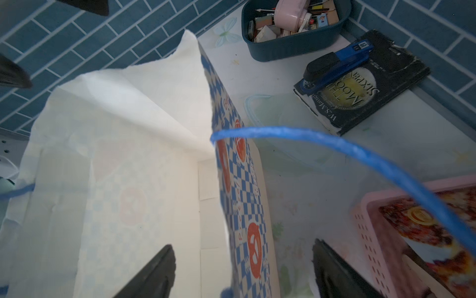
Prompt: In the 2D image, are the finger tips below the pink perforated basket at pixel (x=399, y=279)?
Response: no

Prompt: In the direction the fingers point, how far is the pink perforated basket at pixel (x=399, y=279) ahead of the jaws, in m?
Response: roughly 0.096 m

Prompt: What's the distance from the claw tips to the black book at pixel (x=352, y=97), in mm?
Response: roughly 389 mm

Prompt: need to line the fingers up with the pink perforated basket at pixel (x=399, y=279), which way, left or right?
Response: right

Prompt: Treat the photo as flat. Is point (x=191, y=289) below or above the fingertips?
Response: below

